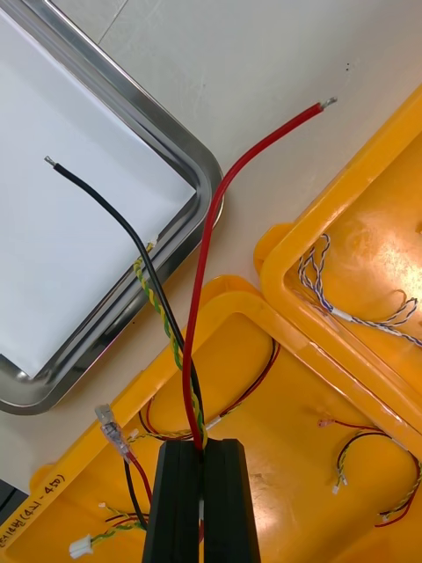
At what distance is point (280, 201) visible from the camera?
26.8cm

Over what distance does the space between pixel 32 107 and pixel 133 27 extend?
8.8 cm

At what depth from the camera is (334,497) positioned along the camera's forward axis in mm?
352

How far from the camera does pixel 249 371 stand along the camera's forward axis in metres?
0.305

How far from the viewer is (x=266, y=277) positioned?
0.701 feet

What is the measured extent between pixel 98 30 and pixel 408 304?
0.314 metres

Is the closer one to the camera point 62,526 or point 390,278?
point 390,278

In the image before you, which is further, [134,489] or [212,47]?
[134,489]

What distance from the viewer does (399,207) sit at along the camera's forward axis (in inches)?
10.56

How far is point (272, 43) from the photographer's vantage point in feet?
0.775

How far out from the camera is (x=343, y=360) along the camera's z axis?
23.3 cm

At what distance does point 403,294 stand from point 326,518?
251 millimetres

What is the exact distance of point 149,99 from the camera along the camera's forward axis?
0.212m

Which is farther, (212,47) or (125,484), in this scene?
(125,484)

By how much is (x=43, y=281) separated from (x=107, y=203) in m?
0.082

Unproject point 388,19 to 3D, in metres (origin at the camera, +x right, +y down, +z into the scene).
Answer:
(0.126, -0.178, 0.234)

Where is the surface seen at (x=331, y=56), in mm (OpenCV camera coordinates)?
(89, -157, 240)
